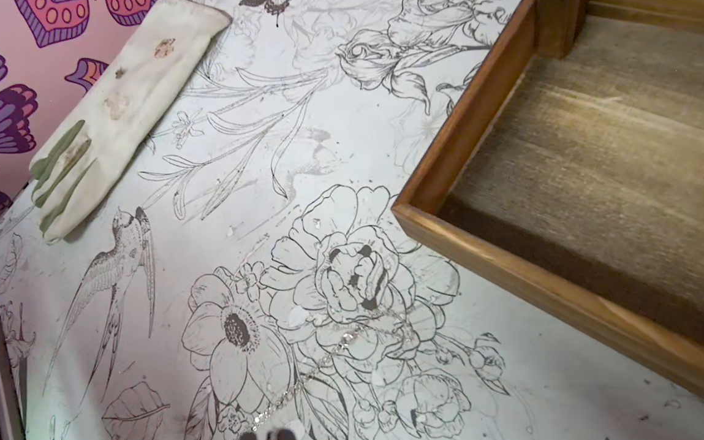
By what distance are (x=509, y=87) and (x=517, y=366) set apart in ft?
0.441

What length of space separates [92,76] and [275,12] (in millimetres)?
283

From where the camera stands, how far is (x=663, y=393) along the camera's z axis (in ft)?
0.611

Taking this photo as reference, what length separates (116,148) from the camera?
13.65 inches

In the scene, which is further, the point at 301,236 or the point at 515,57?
the point at 301,236

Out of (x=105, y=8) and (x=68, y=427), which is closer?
(x=68, y=427)

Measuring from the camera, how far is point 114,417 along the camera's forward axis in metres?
0.256

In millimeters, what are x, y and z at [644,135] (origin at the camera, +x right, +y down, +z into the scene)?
(128, -36, 221)

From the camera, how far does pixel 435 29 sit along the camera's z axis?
288 millimetres

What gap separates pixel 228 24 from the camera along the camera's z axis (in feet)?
1.221

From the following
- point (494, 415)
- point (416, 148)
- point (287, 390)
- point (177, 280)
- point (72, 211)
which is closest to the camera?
point (494, 415)

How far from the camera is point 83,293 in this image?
0.308m

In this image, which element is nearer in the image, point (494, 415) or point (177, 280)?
point (494, 415)

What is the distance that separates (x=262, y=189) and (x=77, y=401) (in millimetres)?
202

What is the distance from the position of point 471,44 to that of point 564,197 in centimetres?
10.9

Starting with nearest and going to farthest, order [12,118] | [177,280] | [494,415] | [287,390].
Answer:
[494,415], [287,390], [177,280], [12,118]

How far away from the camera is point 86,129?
380mm

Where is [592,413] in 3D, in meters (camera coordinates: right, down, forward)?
(0.092, 0.072, 0.189)

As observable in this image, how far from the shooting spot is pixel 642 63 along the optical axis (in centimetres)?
23.4

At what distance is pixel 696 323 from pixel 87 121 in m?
0.468

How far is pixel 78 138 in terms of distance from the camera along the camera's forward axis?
0.374 metres

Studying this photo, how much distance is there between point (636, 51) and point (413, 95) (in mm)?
106

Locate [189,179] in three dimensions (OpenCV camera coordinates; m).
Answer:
(-0.132, -0.031, 0.315)
